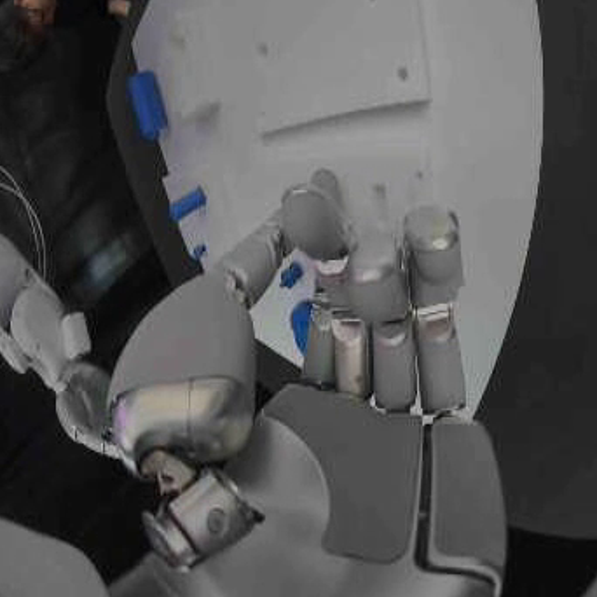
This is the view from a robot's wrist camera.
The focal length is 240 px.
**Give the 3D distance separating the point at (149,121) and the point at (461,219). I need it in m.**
0.294 meters.

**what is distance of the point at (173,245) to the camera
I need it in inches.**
17.5 inches.

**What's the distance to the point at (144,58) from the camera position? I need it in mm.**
189 millimeters.

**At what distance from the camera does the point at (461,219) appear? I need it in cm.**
9.8 centimeters.

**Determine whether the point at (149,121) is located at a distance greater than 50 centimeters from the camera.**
No.

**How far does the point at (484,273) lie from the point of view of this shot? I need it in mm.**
102 millimeters.

